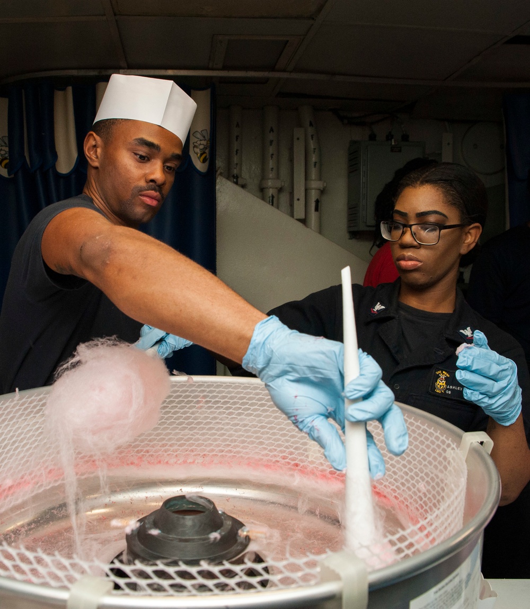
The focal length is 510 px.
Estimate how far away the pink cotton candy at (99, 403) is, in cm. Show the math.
Edges: (50, 392), (169, 391)
True size ≈ 20.0 cm
Size in pixels = sqrt((169 - 50)^2 + (392 - 391)^2) = 119 px
Depth = focal length * true size / size in pixels = 510 * 20.0 / 119 = 85.7 cm
